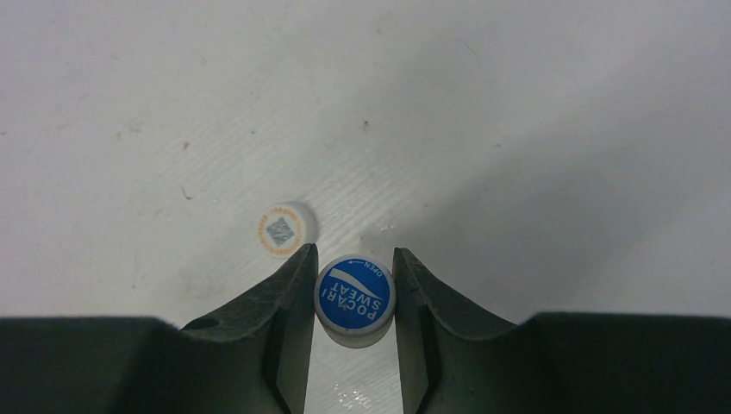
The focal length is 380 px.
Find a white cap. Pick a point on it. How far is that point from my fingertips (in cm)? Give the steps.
Where the fingertips would meet: at (355, 252), depth: about 14.9 cm
White cap: at (353, 286), depth: about 12.4 cm
Ahead = object depth - fingertip depth = 12.4 - 14.9 = -2.5 cm
Right of the fingertips: about 0.0 cm
Down from the fingertips: about 0.8 cm
Straight-line distance = sqrt(ahead^2 + right^2 + down^2) = sqrt((-2.5)^2 + 0.0^2 + 0.8^2) = 2.6 cm
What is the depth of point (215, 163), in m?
0.214
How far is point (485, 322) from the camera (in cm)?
7.5
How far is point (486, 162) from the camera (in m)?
0.187
